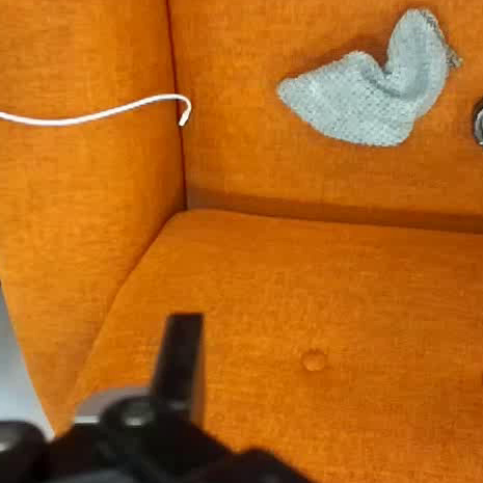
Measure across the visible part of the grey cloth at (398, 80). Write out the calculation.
True span ≈ 17.0 cm
Edge pixels: (312, 128), (451, 51)
Apparent span = √((451 - 312)² + (128 - 51)²) = 159 px
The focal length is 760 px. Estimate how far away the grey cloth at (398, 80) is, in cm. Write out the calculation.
Distance = focal length × true span / apparent span = 760 × 17.0 / 159 = 81.3 cm
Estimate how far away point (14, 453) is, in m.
0.10
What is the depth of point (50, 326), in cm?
92.4
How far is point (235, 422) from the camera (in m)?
0.70
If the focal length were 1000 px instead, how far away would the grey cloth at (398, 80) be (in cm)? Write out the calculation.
Distance = focal length × true span / apparent span = 1000 × 17.0 / 159 = 106.9 cm
